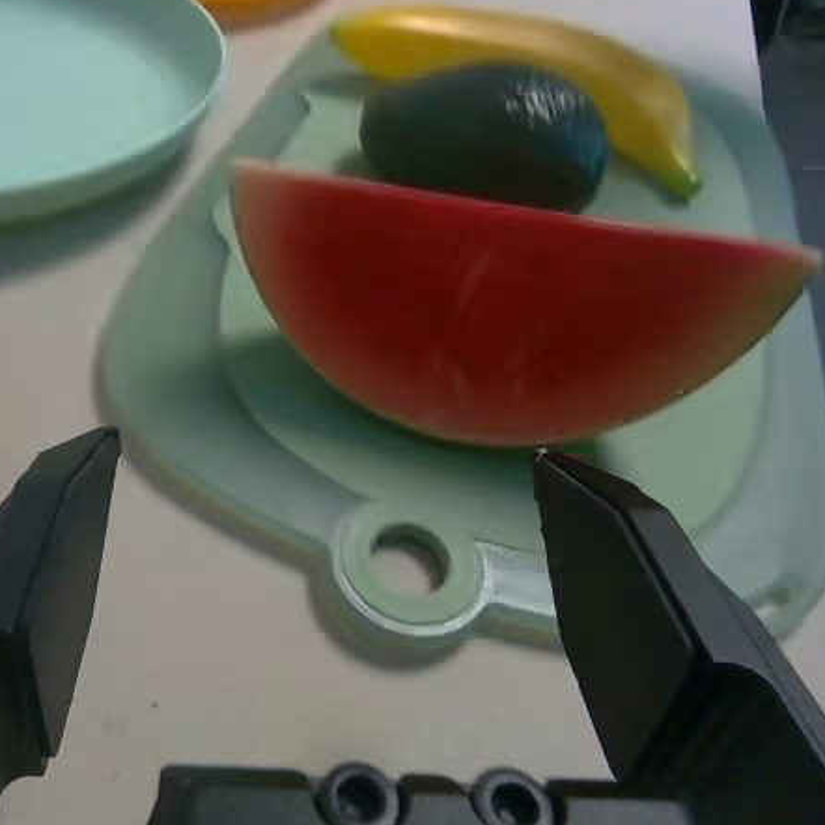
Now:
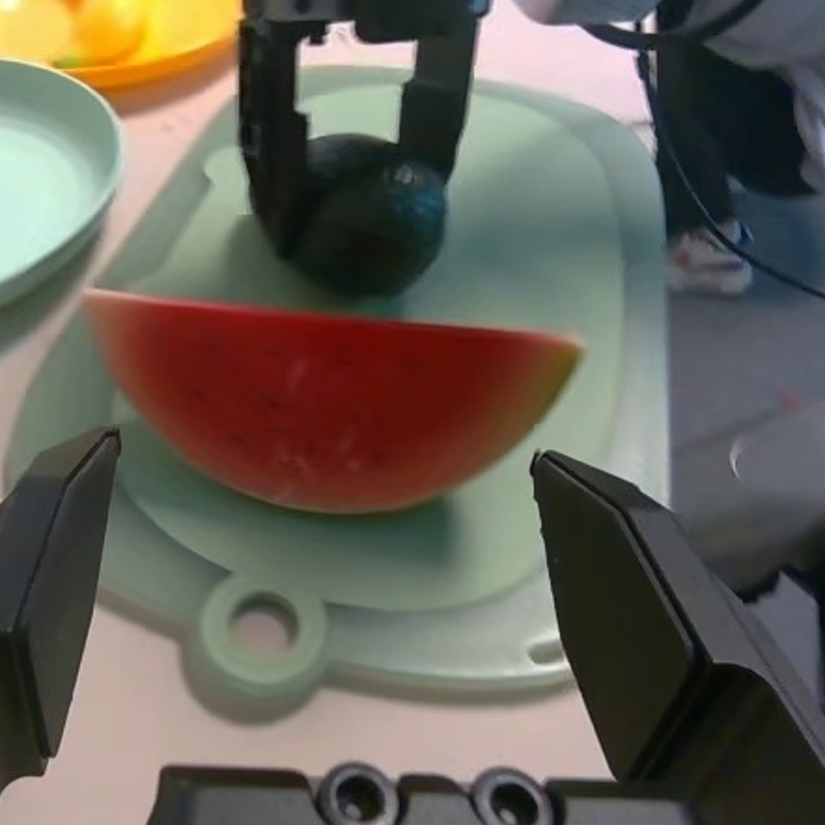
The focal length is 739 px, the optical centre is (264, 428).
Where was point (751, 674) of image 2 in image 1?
on the gripper
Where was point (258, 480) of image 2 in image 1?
[402, 401]
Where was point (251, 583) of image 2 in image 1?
[391, 512]
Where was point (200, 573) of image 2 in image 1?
[333, 498]
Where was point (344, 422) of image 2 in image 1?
[519, 337]
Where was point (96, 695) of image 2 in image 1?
[211, 625]
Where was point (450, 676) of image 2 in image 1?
hidden
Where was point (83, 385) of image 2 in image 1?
[180, 297]
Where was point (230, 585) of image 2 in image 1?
[367, 513]
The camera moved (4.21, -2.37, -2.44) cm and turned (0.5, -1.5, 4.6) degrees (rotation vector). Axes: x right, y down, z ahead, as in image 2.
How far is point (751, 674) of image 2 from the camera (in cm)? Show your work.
Same point in image 1: it moves with the camera, so can't triangulate
Estimated depth ≈ 7.6 cm
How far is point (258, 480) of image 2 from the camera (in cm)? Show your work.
Same point in image 1: (402, 401)
Lens distortion: small
Corrected for the turn = (402, 401) rotated by (-0.5, 1.5, -4.6) degrees = (420, 396)
Shift in x = 420 - 258 = 162 px
Pixels from centre = 420 - 264 = 156 px
Depth = (focal length · move right - pixels from centre · move ahead) / shift = (739 · 4.21 - 156 · (-2.44)) / 162 = (3111.19 - (-380.64)) / 162 = 3491.83 / 162 = 21.6 cm
